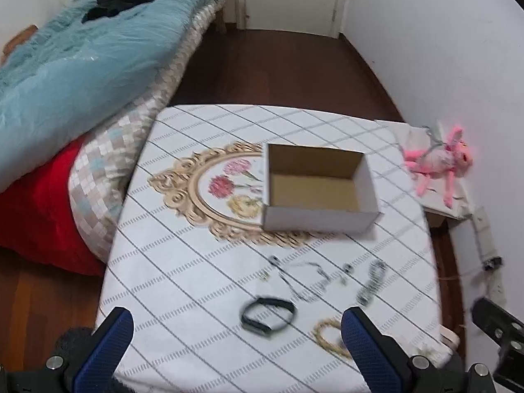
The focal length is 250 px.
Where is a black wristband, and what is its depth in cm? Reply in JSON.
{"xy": [253, 325], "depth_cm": 31.1}
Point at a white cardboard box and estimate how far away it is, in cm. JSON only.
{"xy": [317, 190], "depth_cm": 42.1}
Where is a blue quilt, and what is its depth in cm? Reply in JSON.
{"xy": [76, 72], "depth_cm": 37.6}
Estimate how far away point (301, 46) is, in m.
1.563
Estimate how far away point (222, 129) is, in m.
0.493
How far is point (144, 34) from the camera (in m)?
0.492
